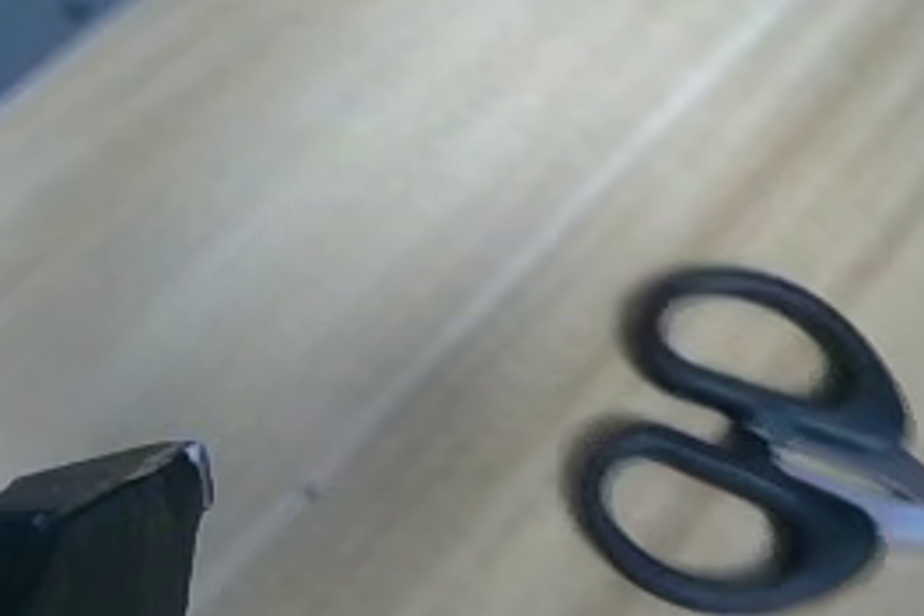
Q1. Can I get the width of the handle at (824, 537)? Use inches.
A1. 1.1 inches

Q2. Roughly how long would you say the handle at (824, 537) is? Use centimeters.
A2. 5.3 centimeters or so.

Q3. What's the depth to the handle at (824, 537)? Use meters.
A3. It's roughly 0.236 meters from the lens.

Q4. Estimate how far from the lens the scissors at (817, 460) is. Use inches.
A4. Looks like 9.5 inches.

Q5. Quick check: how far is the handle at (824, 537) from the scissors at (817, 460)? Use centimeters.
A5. About 1.4 centimeters, straight-line.

